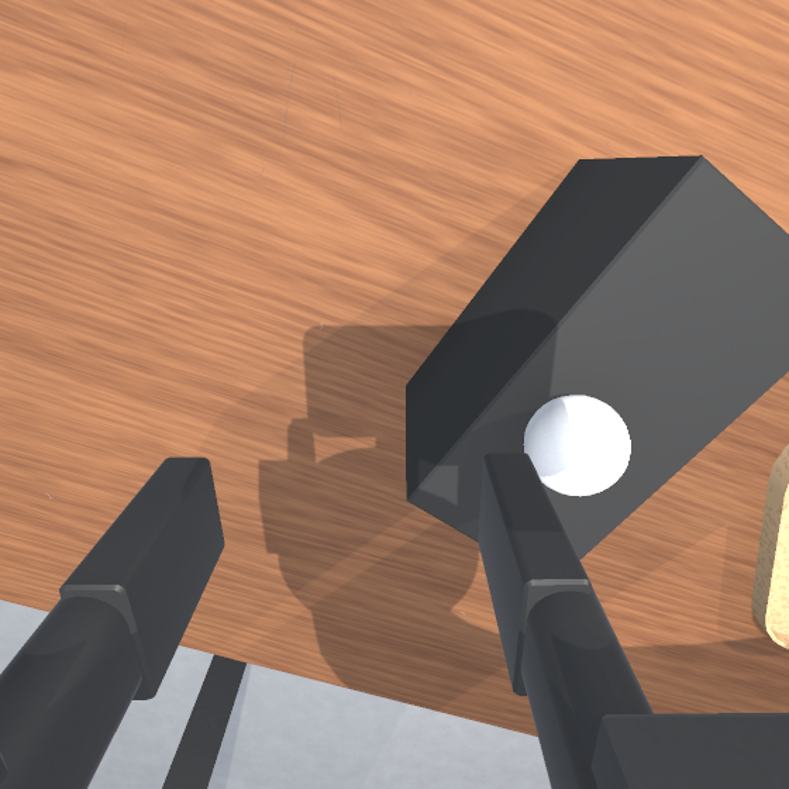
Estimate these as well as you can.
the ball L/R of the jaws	Right.
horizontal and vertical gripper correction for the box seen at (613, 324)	Right by 64 mm, up by 26 mm.
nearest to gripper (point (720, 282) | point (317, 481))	Point (720, 282).
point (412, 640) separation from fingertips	232 mm.
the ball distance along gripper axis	16 mm.
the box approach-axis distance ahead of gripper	38 mm.
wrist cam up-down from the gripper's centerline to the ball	Up by 4 mm.
